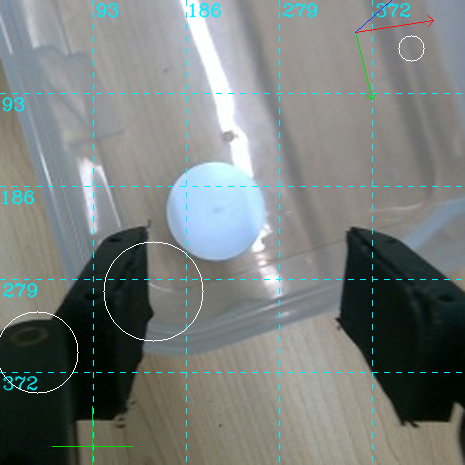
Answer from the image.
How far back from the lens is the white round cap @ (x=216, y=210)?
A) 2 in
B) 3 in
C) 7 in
C
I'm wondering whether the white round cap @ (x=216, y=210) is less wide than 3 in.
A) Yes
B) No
A
